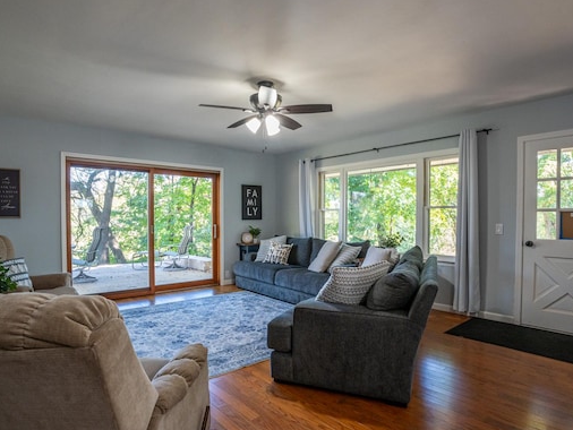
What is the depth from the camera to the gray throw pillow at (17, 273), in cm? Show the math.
Edge pixels: (18, 257), (31, 290)
Physical span across the view ≈ 31.8 cm
Apparent span = sqrt((31 - 18)^2 + (290 - 257)^2) = 35 px
Focal length ≈ 340 px
Distance from the camera = focal length * physical span / apparent span = 340 * 31.8 / 35 = 308.9 cm
